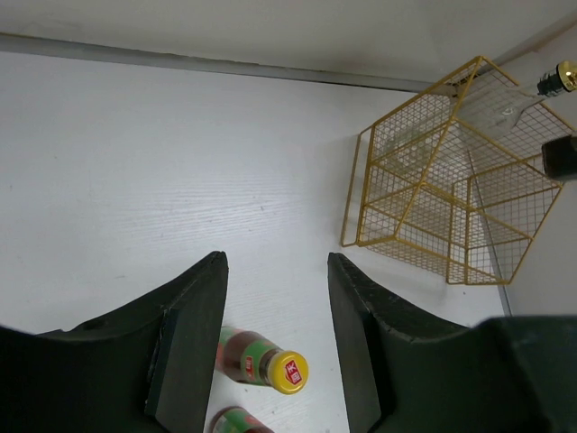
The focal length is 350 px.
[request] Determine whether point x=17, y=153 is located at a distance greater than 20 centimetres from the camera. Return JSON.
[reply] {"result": true}
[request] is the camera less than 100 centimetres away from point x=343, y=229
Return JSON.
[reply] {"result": true}
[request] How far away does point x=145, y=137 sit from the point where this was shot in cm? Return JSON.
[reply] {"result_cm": 44.8}
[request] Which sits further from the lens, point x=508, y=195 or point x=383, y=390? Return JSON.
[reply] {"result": "point x=508, y=195"}
